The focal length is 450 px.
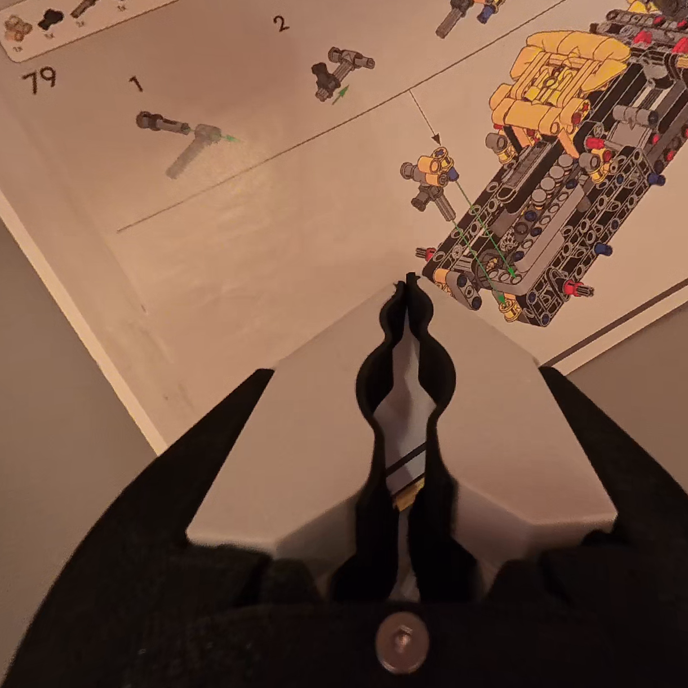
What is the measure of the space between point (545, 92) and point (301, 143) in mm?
88

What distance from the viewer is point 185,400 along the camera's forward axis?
6.03 inches

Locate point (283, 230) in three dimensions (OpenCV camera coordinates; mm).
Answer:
(-18, -38, 153)

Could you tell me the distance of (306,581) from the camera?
0.061 m

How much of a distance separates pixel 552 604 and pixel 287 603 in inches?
1.29

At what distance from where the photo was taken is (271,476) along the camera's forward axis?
0.250 ft

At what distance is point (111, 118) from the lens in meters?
0.152

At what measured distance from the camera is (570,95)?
0.149 metres

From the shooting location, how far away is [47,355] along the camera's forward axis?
15.4 centimetres

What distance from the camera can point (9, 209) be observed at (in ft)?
0.501

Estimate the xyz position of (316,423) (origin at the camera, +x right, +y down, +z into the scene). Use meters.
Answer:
(-0.004, 0.014, 0.085)

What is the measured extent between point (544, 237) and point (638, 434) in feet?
0.269

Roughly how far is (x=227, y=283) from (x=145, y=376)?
1.50 inches

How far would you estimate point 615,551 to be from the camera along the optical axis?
59 mm

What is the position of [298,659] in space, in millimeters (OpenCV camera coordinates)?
(-4, 33, 51)

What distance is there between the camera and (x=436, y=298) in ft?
0.384
